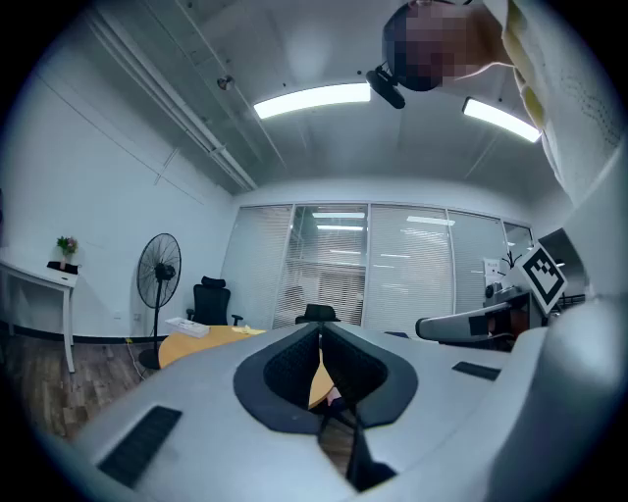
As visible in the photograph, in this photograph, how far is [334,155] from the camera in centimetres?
226.2

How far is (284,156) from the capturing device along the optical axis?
100.01 inches

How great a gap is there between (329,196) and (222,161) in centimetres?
167.0

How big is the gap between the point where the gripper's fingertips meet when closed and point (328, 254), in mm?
1755

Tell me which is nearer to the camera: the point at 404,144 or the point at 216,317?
the point at 216,317

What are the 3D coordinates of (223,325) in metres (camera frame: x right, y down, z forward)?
(-1.240, 1.010, 1.638)

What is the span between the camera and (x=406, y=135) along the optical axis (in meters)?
1.83

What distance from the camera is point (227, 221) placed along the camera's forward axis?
7.588 ft

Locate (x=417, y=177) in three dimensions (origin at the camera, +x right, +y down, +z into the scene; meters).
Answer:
(1.499, -1.063, 1.824)

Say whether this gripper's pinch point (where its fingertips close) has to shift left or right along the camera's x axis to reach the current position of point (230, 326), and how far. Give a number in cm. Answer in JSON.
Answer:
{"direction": "left", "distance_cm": 72.5}

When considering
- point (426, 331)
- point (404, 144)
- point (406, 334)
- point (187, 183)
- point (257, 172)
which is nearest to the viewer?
point (426, 331)

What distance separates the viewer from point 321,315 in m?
1.50

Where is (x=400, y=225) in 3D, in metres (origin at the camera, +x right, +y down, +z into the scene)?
(1.070, -0.296, 1.724)

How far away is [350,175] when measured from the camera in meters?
2.09

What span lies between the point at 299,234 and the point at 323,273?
633 mm

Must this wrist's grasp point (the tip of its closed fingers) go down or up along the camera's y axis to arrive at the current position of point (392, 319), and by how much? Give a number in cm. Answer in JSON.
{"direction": "down", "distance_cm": 72.2}

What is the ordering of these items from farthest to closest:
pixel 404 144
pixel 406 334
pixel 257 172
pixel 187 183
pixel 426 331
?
pixel 257 172
pixel 404 144
pixel 187 183
pixel 406 334
pixel 426 331

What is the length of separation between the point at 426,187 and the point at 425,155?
0.74 m

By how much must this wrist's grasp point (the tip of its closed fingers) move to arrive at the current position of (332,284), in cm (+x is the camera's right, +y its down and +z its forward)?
(17.6, 37.7, 162.6)

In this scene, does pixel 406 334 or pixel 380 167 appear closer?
pixel 406 334

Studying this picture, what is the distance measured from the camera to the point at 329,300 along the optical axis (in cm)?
168.9

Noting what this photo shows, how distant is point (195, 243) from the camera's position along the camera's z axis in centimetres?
176.9

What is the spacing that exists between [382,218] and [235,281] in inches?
88.06

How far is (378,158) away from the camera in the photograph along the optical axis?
2061mm

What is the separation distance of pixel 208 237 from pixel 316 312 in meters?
1.92

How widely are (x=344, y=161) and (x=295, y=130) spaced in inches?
38.99

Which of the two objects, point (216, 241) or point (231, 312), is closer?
point (231, 312)
